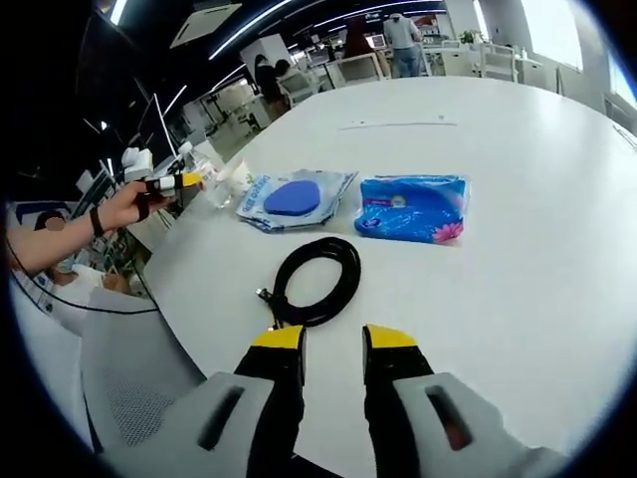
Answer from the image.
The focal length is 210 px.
| the surface at 225,223 to the surface at 221,199 straight line | 0.076 m |
| the surface at 217,235 to the surface at 250,159 straight line | 0.320 m |
| the surface at 269,145 to the surface at 230,113 straight line | 4.828 m |
| estimated depth of the surface at 217,235 | 0.378 m |
| the surface at 230,113 distance from lens | 4.066 m |
